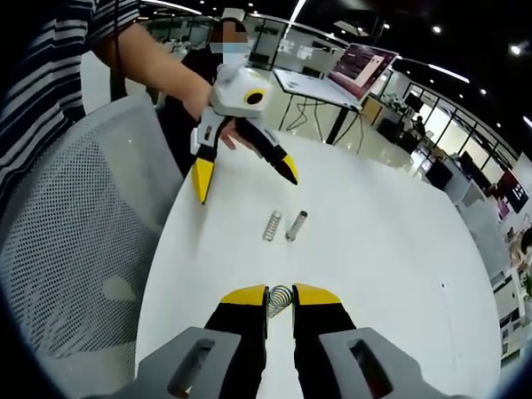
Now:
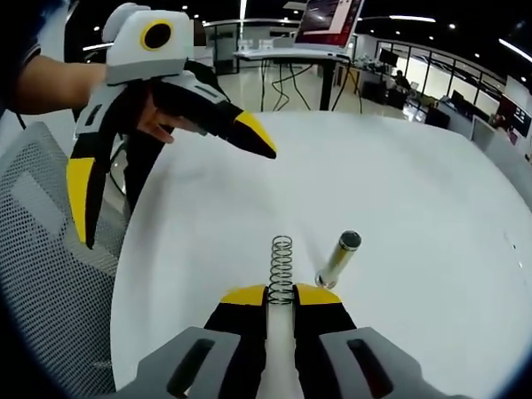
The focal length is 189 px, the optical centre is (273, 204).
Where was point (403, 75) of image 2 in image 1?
[423, 122]
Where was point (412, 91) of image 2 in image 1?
[425, 139]
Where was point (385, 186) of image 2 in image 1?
[343, 206]
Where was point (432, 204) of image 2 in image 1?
[373, 227]
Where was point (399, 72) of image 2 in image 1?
[419, 118]
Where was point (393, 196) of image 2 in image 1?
[345, 214]
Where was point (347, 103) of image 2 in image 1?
[361, 133]
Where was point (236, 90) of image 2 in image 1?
hidden
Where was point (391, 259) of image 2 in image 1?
[329, 242]
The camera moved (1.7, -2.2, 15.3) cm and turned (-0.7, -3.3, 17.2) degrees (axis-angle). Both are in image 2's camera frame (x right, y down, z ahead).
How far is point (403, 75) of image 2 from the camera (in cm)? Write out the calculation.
In image 1: (423, 122)
Lens distortion: too large to triangulate
Depth: about 316.6 cm
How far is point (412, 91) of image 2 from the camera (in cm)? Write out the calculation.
In image 1: (425, 139)
Lens distortion: too large to triangulate
Depth: about 320.1 cm
